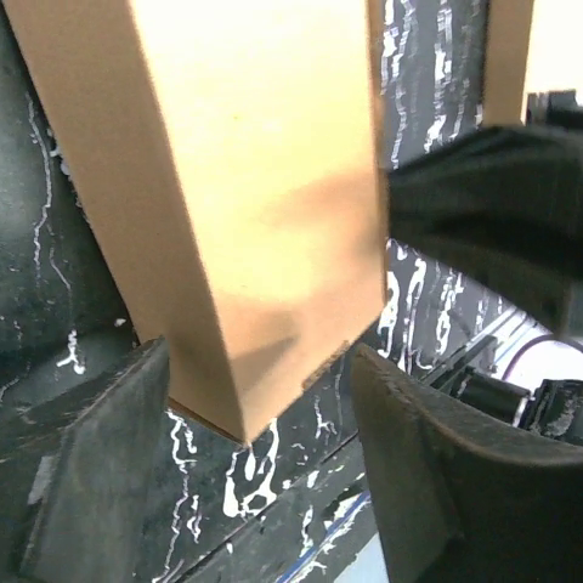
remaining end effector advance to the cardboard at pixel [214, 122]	2 centimeters
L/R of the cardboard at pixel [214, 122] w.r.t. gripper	left
